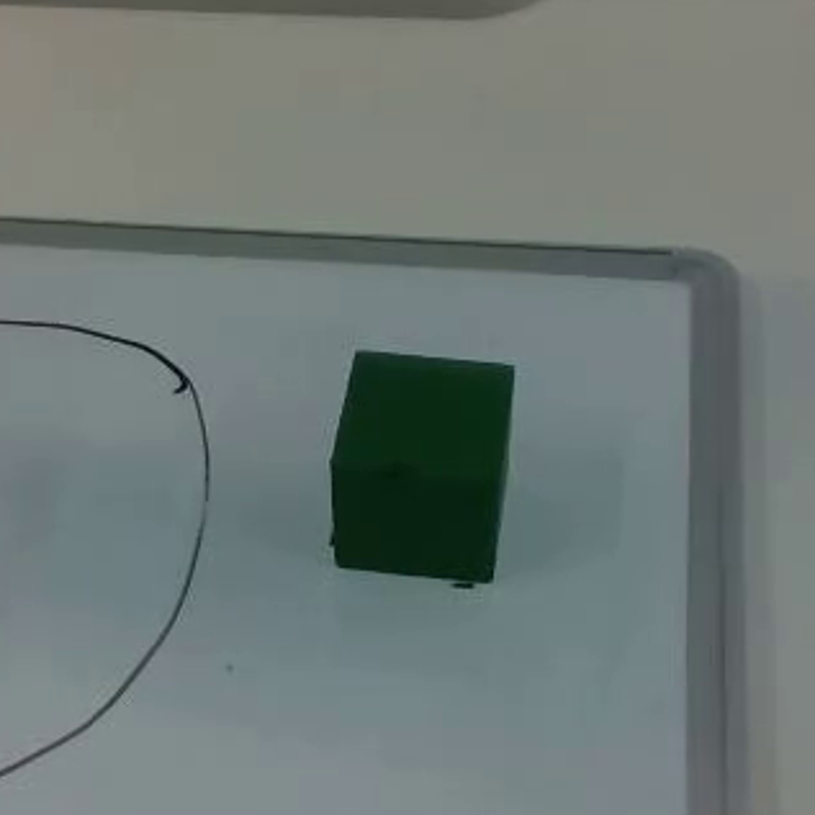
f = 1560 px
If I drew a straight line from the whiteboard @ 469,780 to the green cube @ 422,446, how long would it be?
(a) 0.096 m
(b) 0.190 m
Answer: a
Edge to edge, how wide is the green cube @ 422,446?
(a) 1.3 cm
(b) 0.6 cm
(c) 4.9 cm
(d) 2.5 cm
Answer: c
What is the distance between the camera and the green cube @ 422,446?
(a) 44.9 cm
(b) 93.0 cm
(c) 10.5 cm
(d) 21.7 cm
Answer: a
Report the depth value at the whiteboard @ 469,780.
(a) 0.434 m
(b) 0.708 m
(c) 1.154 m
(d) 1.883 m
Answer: a
